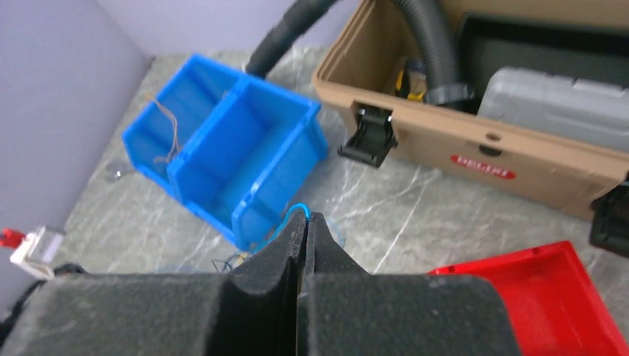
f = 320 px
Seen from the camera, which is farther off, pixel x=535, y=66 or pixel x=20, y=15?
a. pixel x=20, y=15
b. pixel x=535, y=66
a.
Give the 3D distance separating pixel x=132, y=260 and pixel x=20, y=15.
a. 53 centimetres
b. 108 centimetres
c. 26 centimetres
a.
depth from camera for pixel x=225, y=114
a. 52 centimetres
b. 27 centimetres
a.
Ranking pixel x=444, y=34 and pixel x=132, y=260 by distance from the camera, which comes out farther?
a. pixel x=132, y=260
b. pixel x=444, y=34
a.
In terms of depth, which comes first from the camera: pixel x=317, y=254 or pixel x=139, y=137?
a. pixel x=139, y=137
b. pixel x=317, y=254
b.
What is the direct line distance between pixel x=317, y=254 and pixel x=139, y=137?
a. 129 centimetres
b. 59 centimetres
b.
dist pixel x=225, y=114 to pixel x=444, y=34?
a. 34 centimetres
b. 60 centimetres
a.
